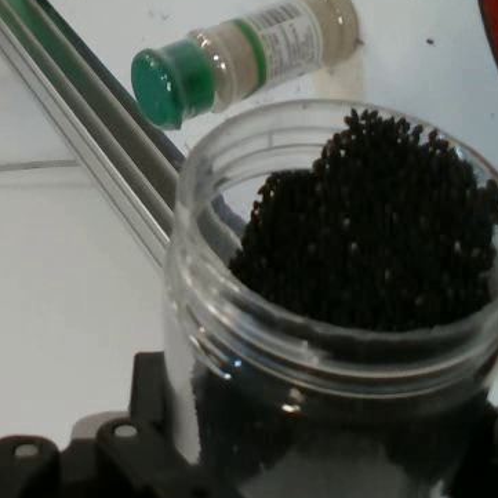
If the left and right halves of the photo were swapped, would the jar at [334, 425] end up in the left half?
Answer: yes
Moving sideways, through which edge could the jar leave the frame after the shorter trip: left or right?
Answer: right
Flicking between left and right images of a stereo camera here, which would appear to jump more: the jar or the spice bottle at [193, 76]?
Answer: the jar
